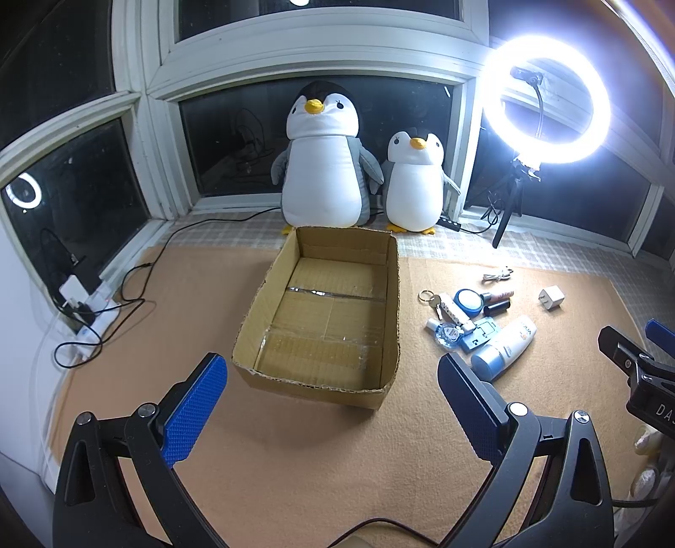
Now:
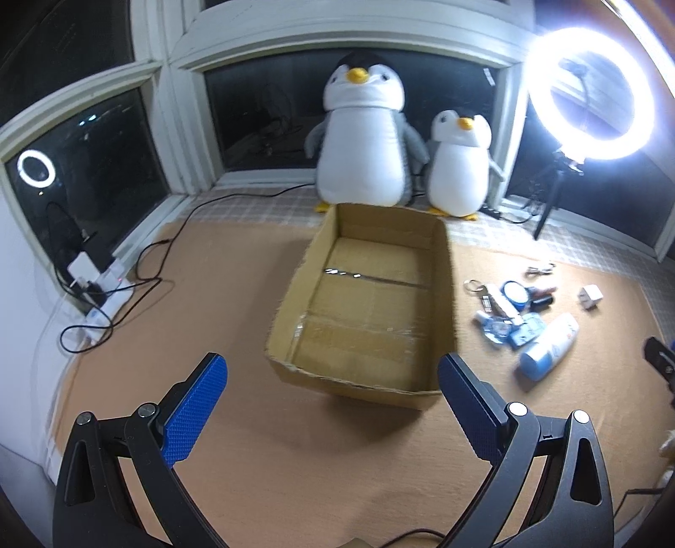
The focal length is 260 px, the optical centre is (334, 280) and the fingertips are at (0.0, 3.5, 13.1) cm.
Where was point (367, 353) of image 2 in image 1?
[324, 360]
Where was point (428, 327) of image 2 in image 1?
[381, 336]
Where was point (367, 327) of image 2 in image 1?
[324, 338]
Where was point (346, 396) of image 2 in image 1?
[306, 398]
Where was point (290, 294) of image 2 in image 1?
[253, 311]
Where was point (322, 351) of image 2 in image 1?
[284, 359]
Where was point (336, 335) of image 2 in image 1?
[296, 345]
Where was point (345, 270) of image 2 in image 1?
[305, 288]
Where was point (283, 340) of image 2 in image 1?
[248, 351]
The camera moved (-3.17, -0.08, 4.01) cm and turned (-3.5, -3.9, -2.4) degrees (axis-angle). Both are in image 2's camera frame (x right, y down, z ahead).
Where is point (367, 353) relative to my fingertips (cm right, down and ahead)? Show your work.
In image 1: (324, 360)
Lens distortion: too large to triangulate
Estimated depth: about 27.6 cm
Right of the camera: about 3.6 cm
Down from the camera: about 8.0 cm
Offset = (right, down, depth) - fingertips = (3.6, 8.0, 27.6) - (0.0, 3.5, 13.1) = (3.6, 4.5, 14.5) cm
Is that point where the fingertips would close? no
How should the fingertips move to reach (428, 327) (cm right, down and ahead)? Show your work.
In image 1: (381, 336)
Lens distortion: too large to triangulate
Estimated depth: about 29.4 cm
Right of the camera: about 11.3 cm
Down from the camera: about 5.6 cm
Offset = (right, down, depth) - fingertips = (11.3, 5.6, 29.4) - (0.0, 3.5, 13.1) = (11.3, 2.1, 16.3) cm
Is that point where the fingertips would close? no
